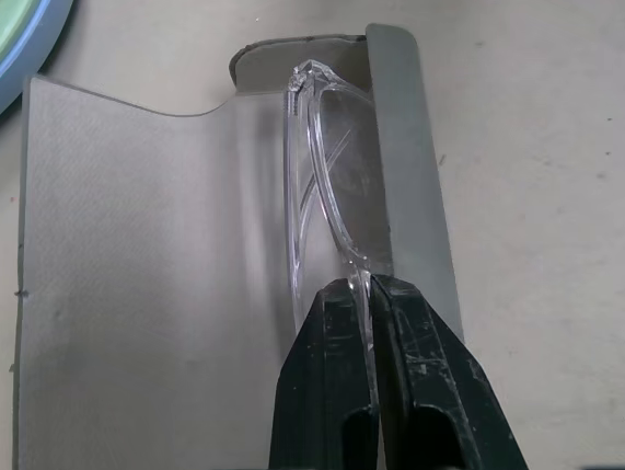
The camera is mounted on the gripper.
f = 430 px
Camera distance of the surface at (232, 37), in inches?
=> approx. 6.2in
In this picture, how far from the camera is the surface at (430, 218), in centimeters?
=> approx. 11.0cm
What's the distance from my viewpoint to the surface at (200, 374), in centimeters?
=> approx. 13.0cm
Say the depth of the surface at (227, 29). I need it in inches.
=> approx. 6.2in
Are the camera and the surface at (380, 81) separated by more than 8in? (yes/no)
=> no
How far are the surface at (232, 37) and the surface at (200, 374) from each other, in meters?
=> approx. 0.117m
